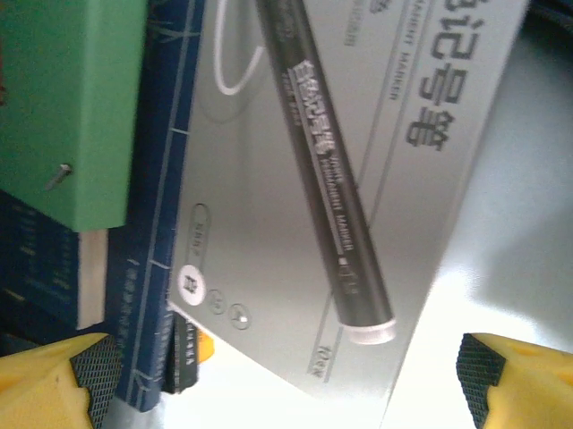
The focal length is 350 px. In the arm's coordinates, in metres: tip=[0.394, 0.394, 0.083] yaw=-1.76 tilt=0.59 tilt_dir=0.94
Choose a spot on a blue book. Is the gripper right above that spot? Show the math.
Blue book: at (152, 250)
Where the gripper would land: (314, 326)
Gap right in the image ≈ -0.071 m
Gap up in the image ≈ 0.013 m
Image right, in the arm's axes = (cos(yaw), sin(yaw)) = (cos(-1.76), sin(-1.76)) = (-0.188, -0.982)
Image up, in the arm's axes = (-sin(yaw), cos(yaw)) = (0.982, -0.188)
Move = gap right * image right + gap up * image up = -0.071 * (-0.188, -0.982) + 0.013 * (0.982, -0.188) = (0.026, 0.067) m
New position = tip + move = (0.394, 0.394) + (0.026, 0.067) = (0.420, 0.461) m
Distance to move = sqrt(0.026^2 + 0.067^2) = 0.072 m
Lined up (within 0.02 m)? 0.072 >= 0.02, so no
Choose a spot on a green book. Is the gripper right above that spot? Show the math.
Green book: at (72, 107)
Where the gripper would land: (314, 326)
Gap right in the image ≈ -0.069 m
Gap up in the image ≈ 0.065 m
Image right, in the arm's axes = (cos(yaw), sin(yaw)) = (cos(-1.76), sin(-1.76)) = (-0.188, -0.982)
Image up, in the arm's axes = (-sin(yaw), cos(yaw)) = (0.982, -0.188)
Move = gap right * image right + gap up * image up = -0.069 * (-0.188, -0.982) + 0.065 * (0.982, -0.188) = (0.077, 0.056) m
New position = tip + move = (0.394, 0.394) + (0.077, 0.056) = (0.471, 0.450) m
Distance to move = sqrt(0.077^2 + 0.056^2) = 0.095 m
Lined up (within 0.02 m)? 0.095 >= 0.02, so no
